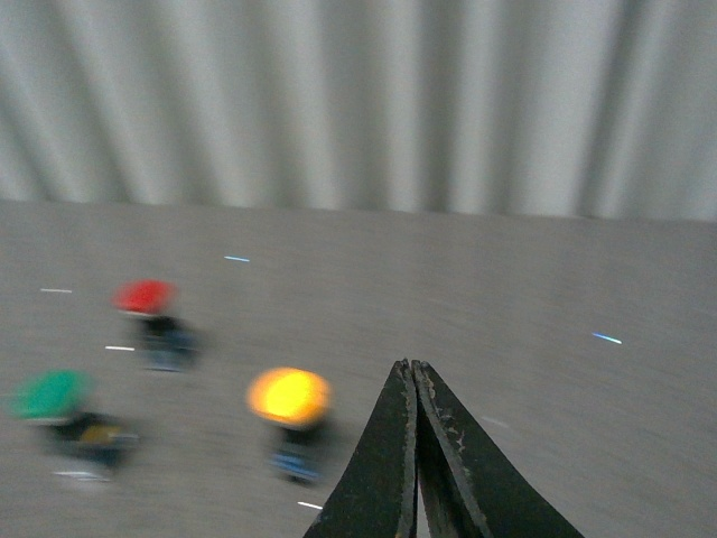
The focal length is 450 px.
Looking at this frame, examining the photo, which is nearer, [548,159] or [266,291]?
[266,291]

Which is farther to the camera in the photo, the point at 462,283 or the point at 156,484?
the point at 462,283

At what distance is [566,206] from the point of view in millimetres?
585

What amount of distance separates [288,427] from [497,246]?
1.229ft

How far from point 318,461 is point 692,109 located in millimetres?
563

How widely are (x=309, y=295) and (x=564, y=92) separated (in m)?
0.372

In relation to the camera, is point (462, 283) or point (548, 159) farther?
point (548, 159)

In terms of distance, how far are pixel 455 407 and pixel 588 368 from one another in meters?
0.343

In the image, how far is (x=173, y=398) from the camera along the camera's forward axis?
371 millimetres

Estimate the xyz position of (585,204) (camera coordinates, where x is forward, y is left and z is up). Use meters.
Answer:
(0.588, -0.300, 0.092)

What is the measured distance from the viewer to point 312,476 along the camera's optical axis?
0.990 ft

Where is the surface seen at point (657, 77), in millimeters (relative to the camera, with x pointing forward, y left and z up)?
(487, -328, 216)

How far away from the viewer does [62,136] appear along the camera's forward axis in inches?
25.05

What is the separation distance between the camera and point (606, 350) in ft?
1.267

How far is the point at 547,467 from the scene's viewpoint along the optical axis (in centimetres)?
29.9

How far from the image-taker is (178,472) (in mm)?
313

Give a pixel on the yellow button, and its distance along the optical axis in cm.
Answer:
(289,418), 25.6 cm

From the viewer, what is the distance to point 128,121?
613mm
